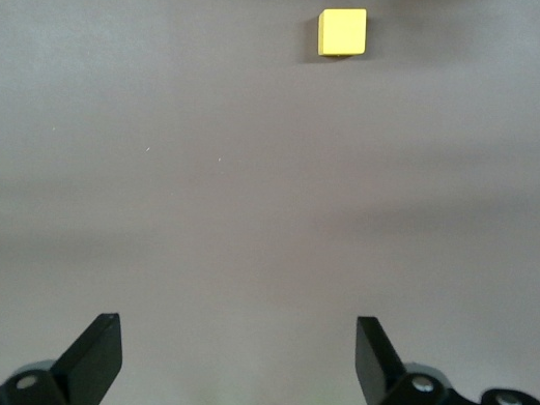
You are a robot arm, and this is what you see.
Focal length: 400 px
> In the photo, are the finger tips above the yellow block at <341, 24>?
nope
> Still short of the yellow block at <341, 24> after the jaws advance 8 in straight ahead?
yep
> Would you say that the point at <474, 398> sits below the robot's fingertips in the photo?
yep
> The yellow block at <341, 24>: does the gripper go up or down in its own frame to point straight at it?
up
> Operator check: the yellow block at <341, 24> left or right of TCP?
right
